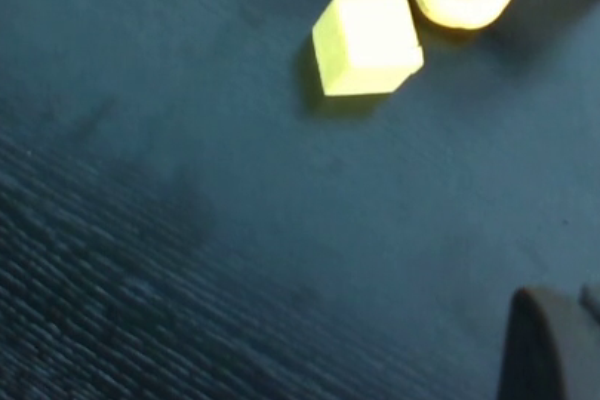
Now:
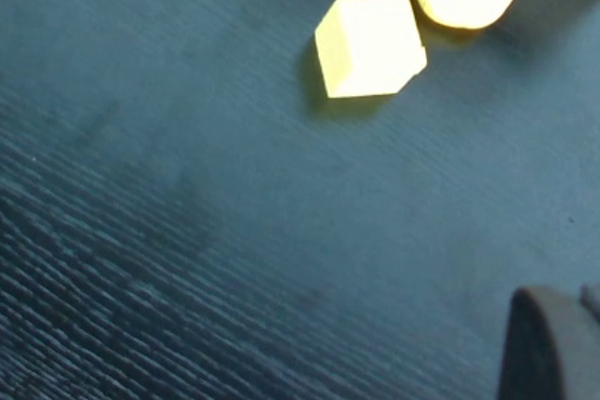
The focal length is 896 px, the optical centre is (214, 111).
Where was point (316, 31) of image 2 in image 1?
[313, 30]
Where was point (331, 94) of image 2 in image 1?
[327, 92]
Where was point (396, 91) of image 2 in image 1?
[392, 90]
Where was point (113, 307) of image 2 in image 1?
[106, 302]
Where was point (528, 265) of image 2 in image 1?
[521, 267]
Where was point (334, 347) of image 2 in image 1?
[326, 345]
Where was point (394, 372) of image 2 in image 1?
[386, 371]
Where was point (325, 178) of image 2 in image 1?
[320, 177]
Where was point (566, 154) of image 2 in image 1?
[561, 157]
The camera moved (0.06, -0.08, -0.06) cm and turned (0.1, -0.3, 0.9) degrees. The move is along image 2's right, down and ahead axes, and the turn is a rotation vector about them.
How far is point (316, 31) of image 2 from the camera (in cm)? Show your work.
Match in image 1: (313, 30)
Lens distortion: small
Corrected for the turn = (313, 30) rotated by (-0.1, 0.3, -0.9) degrees = (316, 30)
Parallax in y = 30 - 31 = -1 px, too small to triangulate
Depth by eye ≈ 44.1 cm
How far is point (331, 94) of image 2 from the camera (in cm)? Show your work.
Match in image 1: (327, 92)
Lens distortion: small
Corrected for the turn = (327, 92) rotated by (-0.1, 0.3, -0.9) degrees = (331, 92)
Parallax in y = 92 - 94 = -2 px, too small to triangulate
Depth by eye ≈ 43.0 cm
